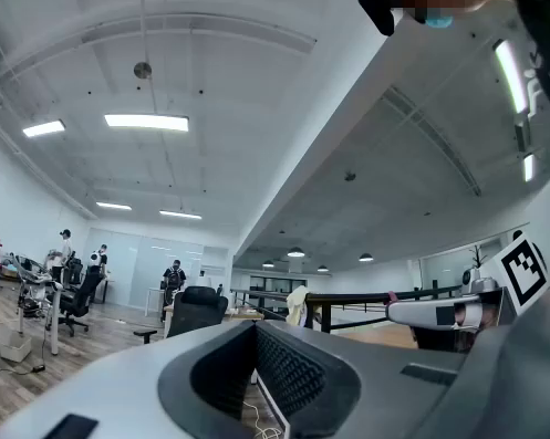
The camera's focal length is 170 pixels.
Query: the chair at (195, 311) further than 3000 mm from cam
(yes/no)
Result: no
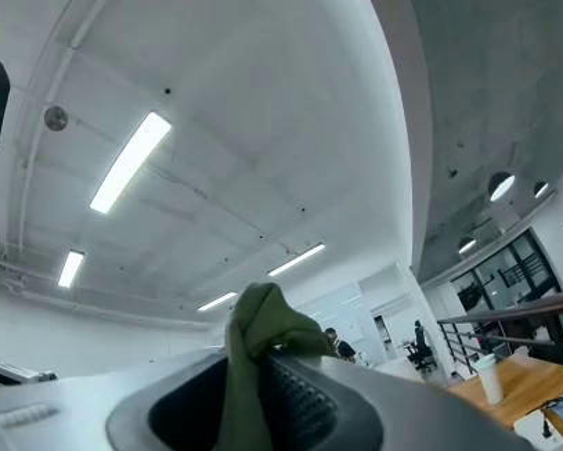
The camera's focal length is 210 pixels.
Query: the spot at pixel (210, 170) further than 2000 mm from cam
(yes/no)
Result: yes
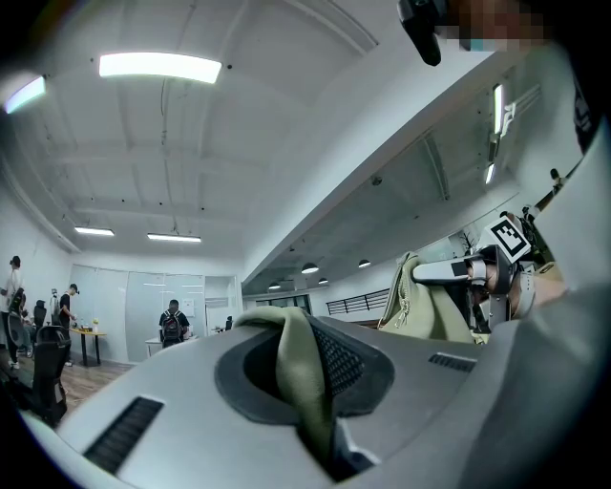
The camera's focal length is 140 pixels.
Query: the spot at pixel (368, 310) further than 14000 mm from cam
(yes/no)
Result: no
